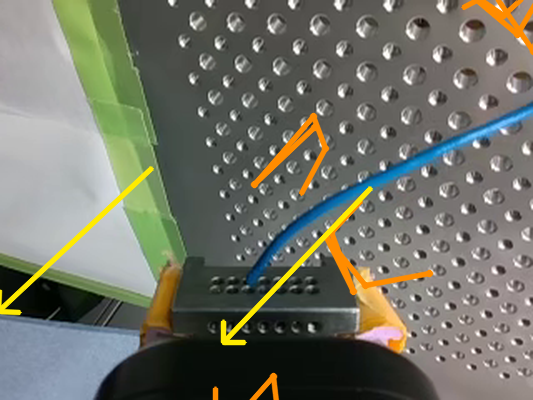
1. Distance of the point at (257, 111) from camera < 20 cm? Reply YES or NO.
NO
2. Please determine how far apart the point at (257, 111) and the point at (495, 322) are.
I get 18.8 cm.
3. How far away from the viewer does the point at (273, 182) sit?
About 29.2 cm from the camera.
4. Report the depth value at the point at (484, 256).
I'd say 27.1 cm.
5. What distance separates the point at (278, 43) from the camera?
Maybe 23.1 cm.
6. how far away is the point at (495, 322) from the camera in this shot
It's about 30.0 cm away.
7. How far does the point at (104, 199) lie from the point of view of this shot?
The camera is 37.6 cm from the point at (104, 199).
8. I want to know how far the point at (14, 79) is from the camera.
Approximately 33.0 cm.
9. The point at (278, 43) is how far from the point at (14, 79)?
Around 19.9 cm, point to point.
